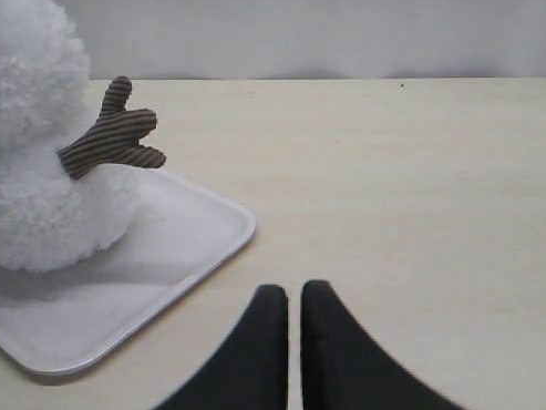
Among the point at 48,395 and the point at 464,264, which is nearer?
the point at 48,395

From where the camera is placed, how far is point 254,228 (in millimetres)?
423

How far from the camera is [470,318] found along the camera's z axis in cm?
35.9

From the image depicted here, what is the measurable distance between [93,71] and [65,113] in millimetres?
409

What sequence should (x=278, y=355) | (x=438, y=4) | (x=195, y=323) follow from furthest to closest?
1. (x=438, y=4)
2. (x=195, y=323)
3. (x=278, y=355)

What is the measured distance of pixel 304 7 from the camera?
0.62 m

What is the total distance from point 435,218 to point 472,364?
0.14m

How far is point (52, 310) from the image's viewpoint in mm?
360

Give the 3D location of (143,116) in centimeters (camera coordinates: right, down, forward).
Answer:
(-7.5, -5.1, 31.6)

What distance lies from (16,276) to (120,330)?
3.90 inches

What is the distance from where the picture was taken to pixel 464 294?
1.235 ft

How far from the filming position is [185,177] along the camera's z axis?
493mm

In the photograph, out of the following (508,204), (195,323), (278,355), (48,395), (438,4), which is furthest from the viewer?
(438,4)

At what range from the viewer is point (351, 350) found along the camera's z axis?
0.281 feet

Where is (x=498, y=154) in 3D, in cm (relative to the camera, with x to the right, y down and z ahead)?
(21.8, -4.9, 52.9)

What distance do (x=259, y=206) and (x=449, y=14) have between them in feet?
1.14

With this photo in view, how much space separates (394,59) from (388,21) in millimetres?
49

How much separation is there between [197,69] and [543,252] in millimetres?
448

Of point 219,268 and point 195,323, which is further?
point 219,268

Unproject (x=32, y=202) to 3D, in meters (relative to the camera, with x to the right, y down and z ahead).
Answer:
(-0.138, -0.002, 0.315)

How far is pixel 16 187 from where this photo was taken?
31.0 centimetres

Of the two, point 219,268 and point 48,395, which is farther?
point 219,268

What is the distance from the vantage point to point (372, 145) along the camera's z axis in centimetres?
54.4
